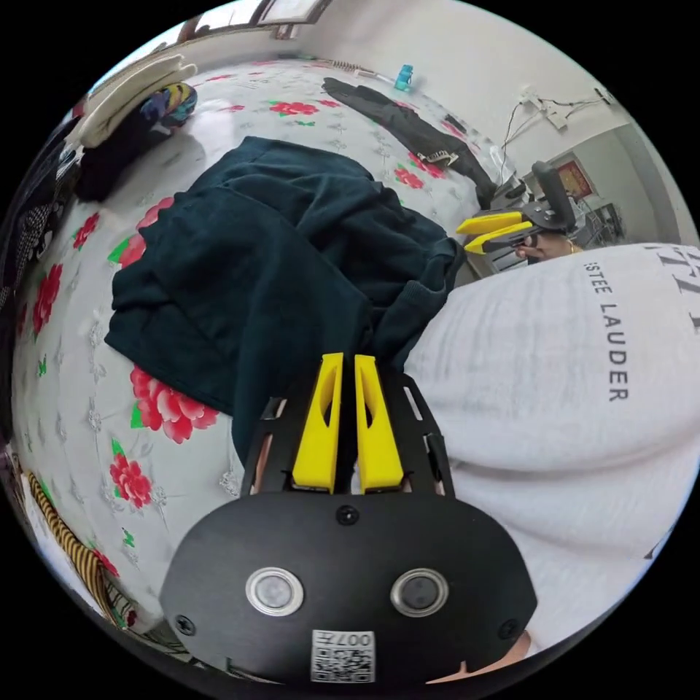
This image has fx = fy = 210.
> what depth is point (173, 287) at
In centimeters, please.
Estimated at 18.2 centimeters.
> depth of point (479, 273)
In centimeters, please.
I'd say 152.6 centimeters.
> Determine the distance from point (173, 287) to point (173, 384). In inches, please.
It's about 4.6 inches.
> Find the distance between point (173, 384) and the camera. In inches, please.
It's about 7.4 inches away.
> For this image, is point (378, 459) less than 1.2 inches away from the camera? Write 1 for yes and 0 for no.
0
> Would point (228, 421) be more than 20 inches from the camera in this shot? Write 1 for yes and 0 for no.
0
